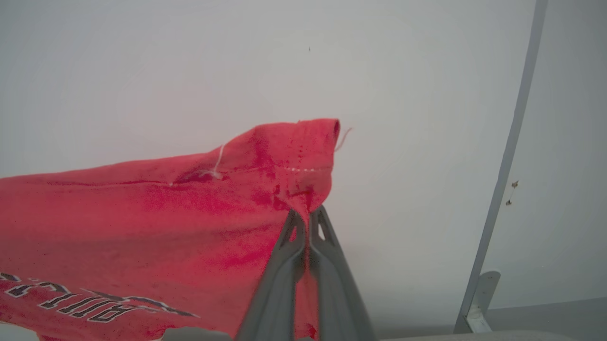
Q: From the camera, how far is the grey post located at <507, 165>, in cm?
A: 35.9 cm or so.
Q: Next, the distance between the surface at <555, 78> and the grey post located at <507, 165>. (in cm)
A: roughly 13.4 cm
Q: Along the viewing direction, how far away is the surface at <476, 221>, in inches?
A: I'd say 15.7 in.
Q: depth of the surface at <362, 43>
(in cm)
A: Maybe 30.4 cm.
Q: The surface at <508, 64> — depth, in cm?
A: That's 30.6 cm.
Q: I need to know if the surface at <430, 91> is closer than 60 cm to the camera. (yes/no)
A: yes
